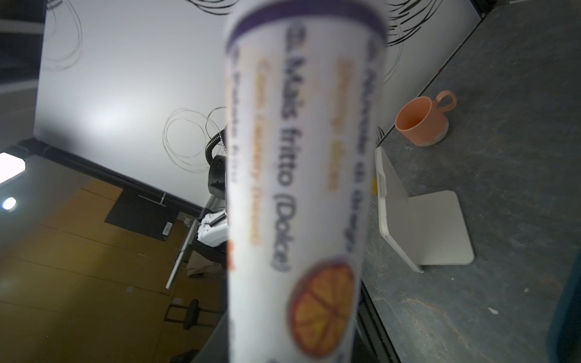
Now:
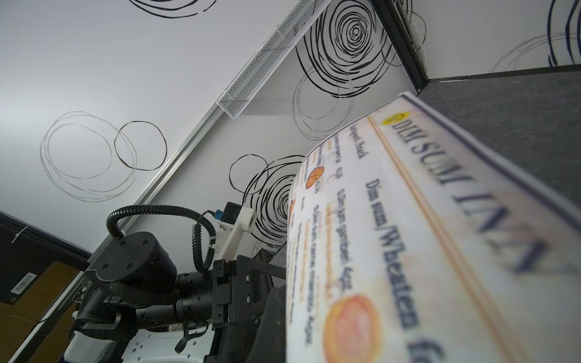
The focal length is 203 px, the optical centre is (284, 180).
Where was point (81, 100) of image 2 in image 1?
[181, 100]
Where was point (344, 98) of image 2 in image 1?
[393, 45]
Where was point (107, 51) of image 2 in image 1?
[191, 57]
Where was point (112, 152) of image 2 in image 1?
[205, 134]
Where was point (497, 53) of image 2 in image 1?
out of view
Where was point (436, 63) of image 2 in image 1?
out of view
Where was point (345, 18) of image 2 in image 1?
out of view
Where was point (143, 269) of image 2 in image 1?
moved
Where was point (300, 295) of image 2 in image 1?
moved
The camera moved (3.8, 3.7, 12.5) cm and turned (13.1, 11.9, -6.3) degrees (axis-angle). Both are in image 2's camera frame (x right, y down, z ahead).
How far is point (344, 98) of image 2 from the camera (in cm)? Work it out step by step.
Match in image 1: (393, 45)
Lens distortion: small, but non-square pixels can throw off triangulation
Depth by eye ≈ 61.4 cm
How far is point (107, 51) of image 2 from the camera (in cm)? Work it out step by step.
Match in image 1: (191, 57)
Lens distortion: small, but non-square pixels can throw off triangulation
Depth by eye ≈ 44.4 cm
